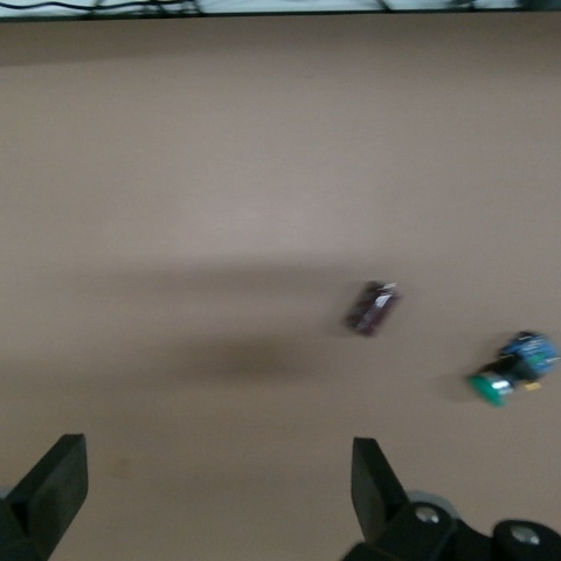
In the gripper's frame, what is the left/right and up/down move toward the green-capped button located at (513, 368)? Right 0.267 metres / down 0.056 metres.
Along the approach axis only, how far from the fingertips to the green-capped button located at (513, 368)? 0.265 metres.
